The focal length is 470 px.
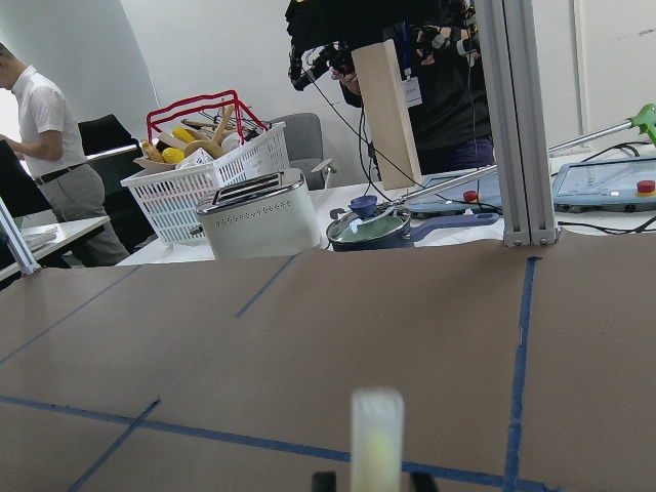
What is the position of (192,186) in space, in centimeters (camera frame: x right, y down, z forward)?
(-36.9, -15.7, 127.7)

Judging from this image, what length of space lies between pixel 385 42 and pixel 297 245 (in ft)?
1.922

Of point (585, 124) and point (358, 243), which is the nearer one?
point (358, 243)

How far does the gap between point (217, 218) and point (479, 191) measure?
57.3cm

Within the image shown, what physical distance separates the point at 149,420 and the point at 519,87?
57.7 centimetres

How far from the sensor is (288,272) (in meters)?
0.802

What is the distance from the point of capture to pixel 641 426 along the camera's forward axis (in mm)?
364

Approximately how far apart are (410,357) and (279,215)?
563 mm

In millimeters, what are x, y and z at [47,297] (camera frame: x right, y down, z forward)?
(-608, 115, 1023)

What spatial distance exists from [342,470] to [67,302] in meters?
0.783

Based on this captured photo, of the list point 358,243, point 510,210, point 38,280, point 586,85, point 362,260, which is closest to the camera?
point 510,210

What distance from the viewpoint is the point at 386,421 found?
0.441 metres

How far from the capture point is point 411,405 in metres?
0.451

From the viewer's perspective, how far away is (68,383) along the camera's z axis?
2.179 feet

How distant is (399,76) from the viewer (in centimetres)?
127.2

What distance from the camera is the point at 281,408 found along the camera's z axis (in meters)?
0.497

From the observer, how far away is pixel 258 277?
0.818m

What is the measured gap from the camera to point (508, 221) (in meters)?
0.640

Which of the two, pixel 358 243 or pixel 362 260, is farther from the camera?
pixel 358 243

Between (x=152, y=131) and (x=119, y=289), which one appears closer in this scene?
(x=119, y=289)

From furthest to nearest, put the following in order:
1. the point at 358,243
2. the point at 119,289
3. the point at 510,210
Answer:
the point at 119,289, the point at 358,243, the point at 510,210

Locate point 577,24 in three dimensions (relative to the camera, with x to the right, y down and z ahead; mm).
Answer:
(1067, -947, 2028)

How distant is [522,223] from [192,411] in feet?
1.561
